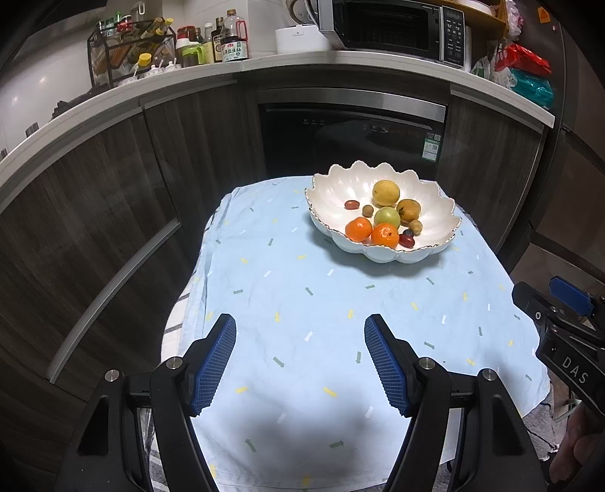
The distance from the camera to the spot at pixel column 340, row 218 is 43.1 cm.
The distance from the camera to the spot at pixel column 380, row 156 is 62.0 cm.
The direct distance between the spot at pixel column 380, row 167 and the spot at pixel column 346, row 344 works out to 38.7 cm.
Looking at the spot at pixel column 346, row 344 and the spot at pixel column 424, row 88, what sits nearer the lens is the spot at pixel column 346, row 344.
From the viewpoint of this photo, the spot at pixel column 284, row 214 is 45.7 cm away.
The spot at pixel column 383, row 251 lies at roughly 29.3 cm from the camera.
From the viewpoint of this photo, the spot at pixel column 380, row 167 is 46.9 cm away.
Going straight from the spot at pixel column 424, row 88 to the spot at pixel column 340, row 218 covers 43.8 cm.
